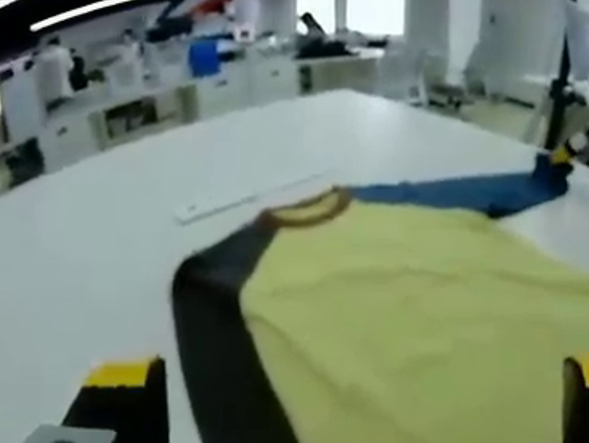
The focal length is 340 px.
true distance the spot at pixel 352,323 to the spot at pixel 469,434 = 14.5 cm
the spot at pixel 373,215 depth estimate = 46.1 cm
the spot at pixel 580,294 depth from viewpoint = 27.1 cm
